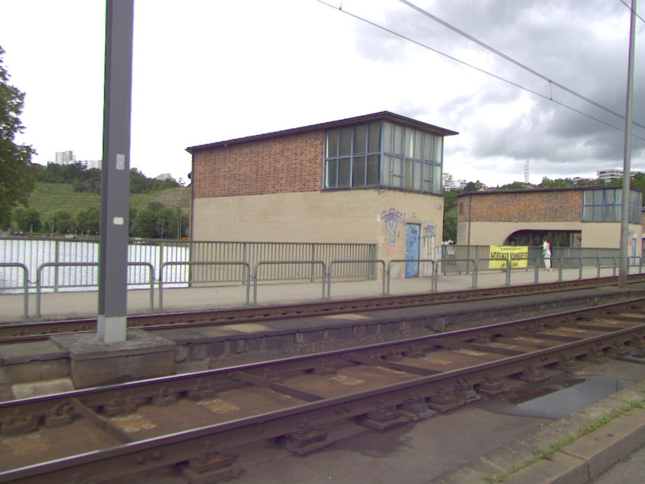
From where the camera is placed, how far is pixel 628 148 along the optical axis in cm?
1497

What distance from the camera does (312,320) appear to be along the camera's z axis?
7.31m

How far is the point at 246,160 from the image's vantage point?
935 inches

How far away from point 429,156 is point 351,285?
23.2ft

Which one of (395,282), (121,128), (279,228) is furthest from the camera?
(279,228)

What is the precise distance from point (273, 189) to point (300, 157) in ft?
6.52

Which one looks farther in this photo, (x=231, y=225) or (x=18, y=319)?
(x=231, y=225)

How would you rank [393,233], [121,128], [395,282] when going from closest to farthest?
[121,128]
[395,282]
[393,233]

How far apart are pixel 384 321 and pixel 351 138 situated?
12.7 m

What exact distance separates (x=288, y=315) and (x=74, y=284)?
20.9 ft

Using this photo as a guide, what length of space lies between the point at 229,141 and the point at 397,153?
29.1 feet

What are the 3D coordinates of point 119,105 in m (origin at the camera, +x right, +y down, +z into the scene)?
(-2.10, -1.35, 5.47)

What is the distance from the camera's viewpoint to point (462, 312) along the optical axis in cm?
915

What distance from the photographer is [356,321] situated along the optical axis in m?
7.47

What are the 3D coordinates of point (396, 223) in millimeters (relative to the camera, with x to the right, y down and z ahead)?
(2588, -608, 19162)

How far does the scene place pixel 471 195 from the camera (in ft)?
152

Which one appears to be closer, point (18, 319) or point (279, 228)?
point (18, 319)

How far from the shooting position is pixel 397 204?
19.2 m

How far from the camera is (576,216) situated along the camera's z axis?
40627 millimetres

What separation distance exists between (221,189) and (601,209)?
1119 inches

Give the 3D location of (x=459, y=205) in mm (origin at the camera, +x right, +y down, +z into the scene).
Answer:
(12195, -3091, 49182)

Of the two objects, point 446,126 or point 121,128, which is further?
point 446,126

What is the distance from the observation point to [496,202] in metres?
44.8
